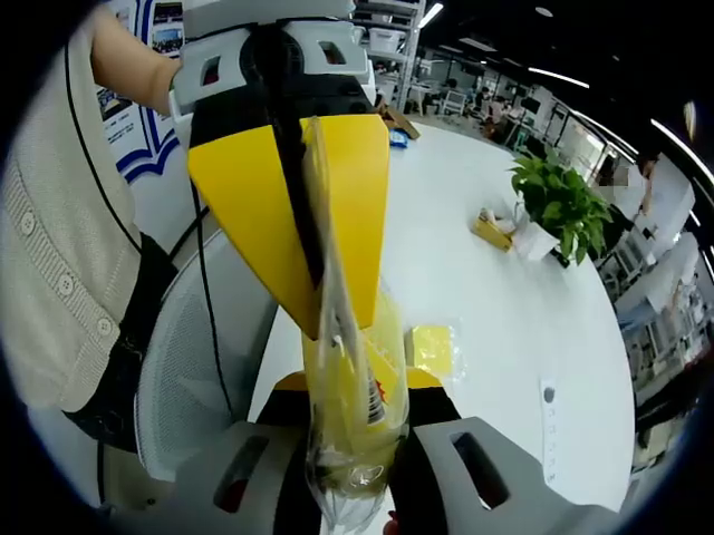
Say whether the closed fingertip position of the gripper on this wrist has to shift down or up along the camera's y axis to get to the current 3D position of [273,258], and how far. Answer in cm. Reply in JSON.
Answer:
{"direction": "up", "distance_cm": 5.7}

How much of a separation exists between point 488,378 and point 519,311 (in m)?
0.21

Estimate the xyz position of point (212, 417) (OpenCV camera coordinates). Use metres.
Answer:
(-0.232, 0.245, 0.261)

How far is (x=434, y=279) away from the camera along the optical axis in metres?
0.52

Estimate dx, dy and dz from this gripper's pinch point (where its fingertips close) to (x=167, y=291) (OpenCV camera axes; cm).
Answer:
(-28.0, -1.7, 12.3)

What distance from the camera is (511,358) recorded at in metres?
0.40

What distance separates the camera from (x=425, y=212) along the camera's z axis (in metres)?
0.69

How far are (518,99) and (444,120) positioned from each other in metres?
1.95

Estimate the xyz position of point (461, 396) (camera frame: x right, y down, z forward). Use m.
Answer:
(0.186, 0.239, 0.347)

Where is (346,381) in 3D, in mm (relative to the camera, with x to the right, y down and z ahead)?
(-3, 30, 54)

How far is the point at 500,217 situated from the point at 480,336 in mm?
380

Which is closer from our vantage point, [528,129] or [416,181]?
[416,181]

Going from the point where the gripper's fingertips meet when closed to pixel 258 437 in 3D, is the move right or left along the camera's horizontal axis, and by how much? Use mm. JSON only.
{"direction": "left", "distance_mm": 41}

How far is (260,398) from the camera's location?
0.32 metres

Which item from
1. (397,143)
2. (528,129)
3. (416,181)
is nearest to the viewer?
(416,181)

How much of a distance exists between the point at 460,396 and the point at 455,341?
0.11m

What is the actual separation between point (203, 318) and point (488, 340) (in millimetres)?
537

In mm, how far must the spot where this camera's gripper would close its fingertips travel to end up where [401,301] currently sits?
351

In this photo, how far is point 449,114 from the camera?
4425 mm

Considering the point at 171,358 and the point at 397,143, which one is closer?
the point at 171,358

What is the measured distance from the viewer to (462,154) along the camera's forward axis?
1.13 meters

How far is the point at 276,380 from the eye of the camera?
0.34m

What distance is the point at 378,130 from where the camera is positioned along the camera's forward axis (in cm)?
6.4

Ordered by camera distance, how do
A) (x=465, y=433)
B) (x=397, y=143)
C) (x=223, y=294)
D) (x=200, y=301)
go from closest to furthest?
(x=465, y=433), (x=200, y=301), (x=223, y=294), (x=397, y=143)

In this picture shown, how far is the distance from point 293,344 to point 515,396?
0.45 metres

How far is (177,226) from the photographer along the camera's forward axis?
1364 millimetres

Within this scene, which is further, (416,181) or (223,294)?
(416,181)
